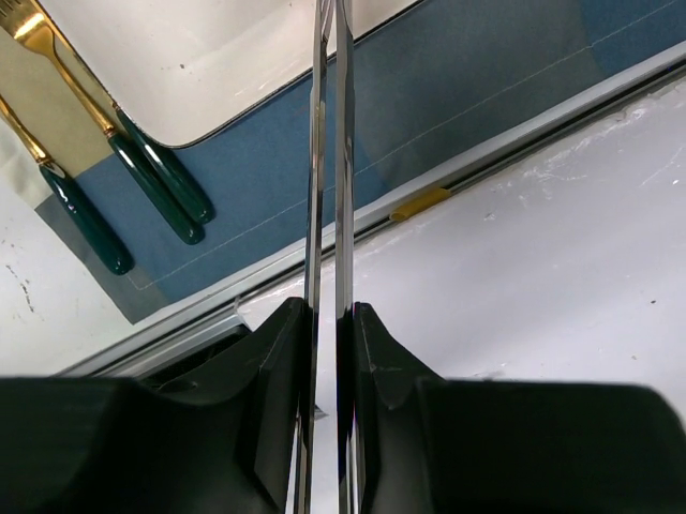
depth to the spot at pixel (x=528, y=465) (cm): 3.0
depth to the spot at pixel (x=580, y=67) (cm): 23.9
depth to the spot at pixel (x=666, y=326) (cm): 32.4
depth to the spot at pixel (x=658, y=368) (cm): 34.4
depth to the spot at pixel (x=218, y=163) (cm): 26.1
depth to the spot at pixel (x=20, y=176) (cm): 26.3
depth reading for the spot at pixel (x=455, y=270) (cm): 29.7
